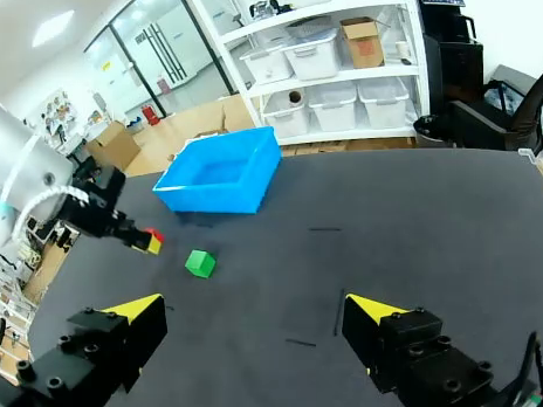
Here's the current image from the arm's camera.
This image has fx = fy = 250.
Please compute the straight-line distance between point (207,96) and point (352,101).
A. 19.56 meters B. 2.91 meters C. 5.49 meters D. 10.36 meters
Answer: B
If you measured from the camera, how much farther would point (207,96) be than point (239,124)?
A. 1.17 meters B. 0.75 meters
Answer: A
How far away from the viewer does point (442,130) sit?
A. 1.00 meters B. 1.45 meters C. 2.09 meters
Answer: A
Please estimate how far point (391,41) lies from point (442,130).
A. 0.74 meters B. 0.33 meters C. 0.49 meters D. 1.11 meters
Answer: A
How far back from the lens is point (391,41)?
A. 2.29 meters B. 1.24 meters C. 0.67 meters D. 4.25 meters
Answer: B
